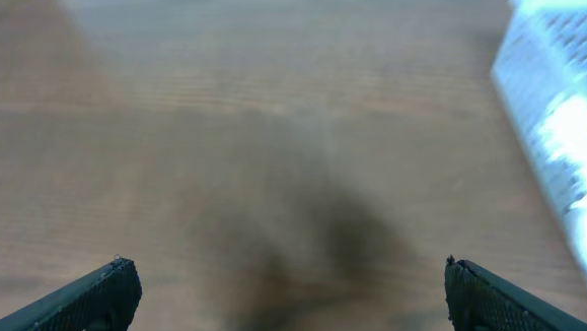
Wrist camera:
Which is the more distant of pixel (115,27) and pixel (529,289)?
Of pixel (115,27) and pixel (529,289), the one with the larger depth is pixel (115,27).
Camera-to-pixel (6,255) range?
Pixel (6,255) lies at roughly 11.0 inches from the camera.
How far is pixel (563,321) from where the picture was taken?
In camera coordinates, pixel (563,321) has a depth of 2.4 inches.
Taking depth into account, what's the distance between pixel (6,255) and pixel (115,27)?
Measured in 3D, the distance from pixel (6,255) to pixel (115,27) is 13.7 inches.
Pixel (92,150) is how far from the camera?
The picture puts pixel (92,150) at a depth of 13.5 inches.
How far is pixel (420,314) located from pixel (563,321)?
The 3D distance between pixel (420,314) and pixel (563,321) comes to 7.6 inches.
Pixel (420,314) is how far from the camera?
The camera sees pixel (420,314) at a depth of 9.2 inches.
